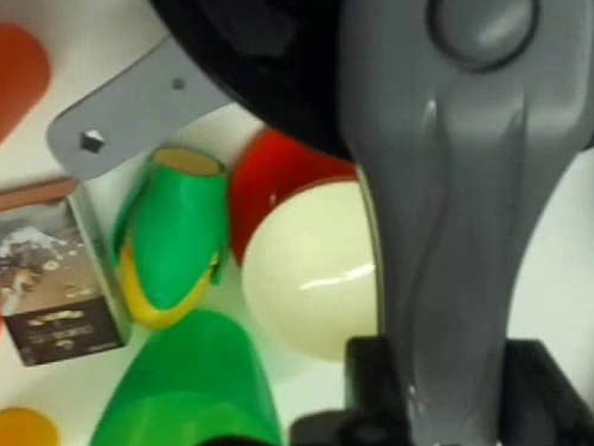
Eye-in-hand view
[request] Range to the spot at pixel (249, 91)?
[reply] ~15.5 centimeters
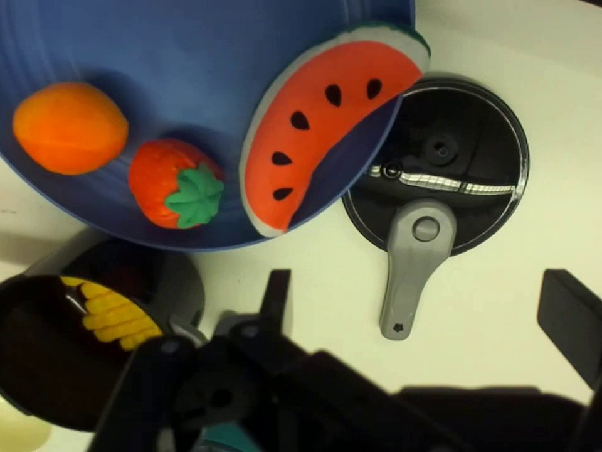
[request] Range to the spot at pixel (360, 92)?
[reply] ~22.9 centimeters
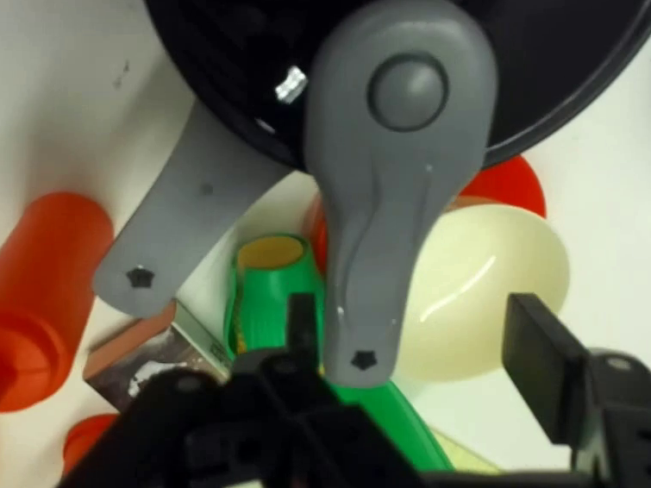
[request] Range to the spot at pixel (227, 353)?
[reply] ~27.8 centimeters
